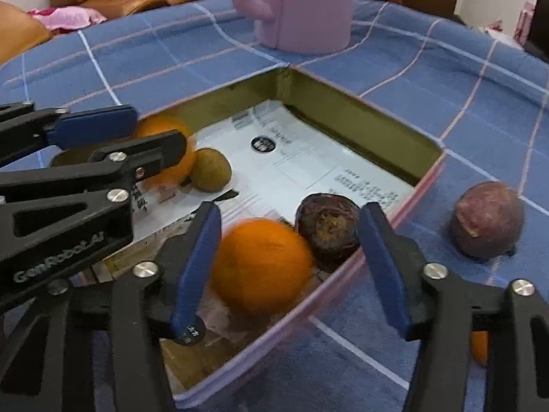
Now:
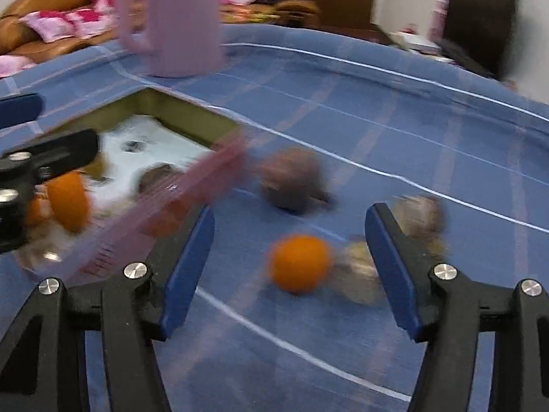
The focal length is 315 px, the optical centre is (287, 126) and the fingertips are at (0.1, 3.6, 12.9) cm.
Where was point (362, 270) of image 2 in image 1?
out of view
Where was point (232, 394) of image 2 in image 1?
out of view
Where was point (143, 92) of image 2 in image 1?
[280, 72]
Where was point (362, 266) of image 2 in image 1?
out of view
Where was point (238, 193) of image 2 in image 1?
[416, 229]
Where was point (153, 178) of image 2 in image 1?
[330, 211]
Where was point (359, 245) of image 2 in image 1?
out of view
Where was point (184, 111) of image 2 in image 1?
[329, 102]
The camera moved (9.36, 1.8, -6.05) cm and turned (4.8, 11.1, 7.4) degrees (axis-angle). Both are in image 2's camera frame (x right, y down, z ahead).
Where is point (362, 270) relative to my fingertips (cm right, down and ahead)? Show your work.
In image 1: out of view, so can't triangulate
Depth by eye ≈ 16.0 cm
Right of the camera ≈ 4.2 cm
Down from the camera ≈ 8.1 cm
Offset = (right, down, depth) − fingertips = (4.2, 8.1, 16.0) − (0.1, 3.6, 12.9) = (4.1, 4.5, 3.1) cm
Between the fingers? no
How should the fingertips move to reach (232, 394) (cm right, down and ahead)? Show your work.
In image 1: out of view, so can't triangulate
Depth by eye ≈ 11.3 cm
Right of the camera ≈ -2.8 cm
Down from the camera ≈ 13.4 cm
Offset = (right, down, depth) − fingertips = (-2.8, 13.4, 11.3) − (0.1, 3.6, 12.9) = (-2.9, 9.8, -1.6) cm
Between the fingers? no
